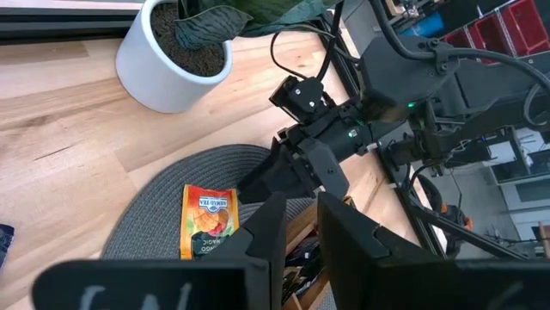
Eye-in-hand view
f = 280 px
- distance from camera to pixel <438, 63>?
A) 12.3 cm
B) 6.7 cm
C) 22.7 cm
D) 41.8 cm
- C) 22.7 cm
- distance from camera to the plant pot at <171, 59>?
A) 12.0 cm
B) 24.5 cm
C) 5.9 cm
D) 49.8 cm
- B) 24.5 cm
- distance from camera to pixel <177, 202>?
A) 28.1 cm
B) 96.3 cm
C) 52.0 cm
- A) 28.1 cm
- distance from camera to pixel <488, 239>?
A) 87.2 cm
B) 42.5 cm
C) 60.9 cm
- C) 60.9 cm
- distance from camera to pixel <20, 35>?
A) 34.7 cm
B) 9.2 cm
C) 14.4 cm
D) 22.3 cm
- D) 22.3 cm
- distance from camera to pixel <223, 63>?
A) 13.8 cm
B) 29.0 cm
- B) 29.0 cm
- From where this photo was taken, how far away is pixel <202, 23>?
A) 45.7 cm
B) 96.2 cm
C) 202.7 cm
D) 21.7 cm
- D) 21.7 cm
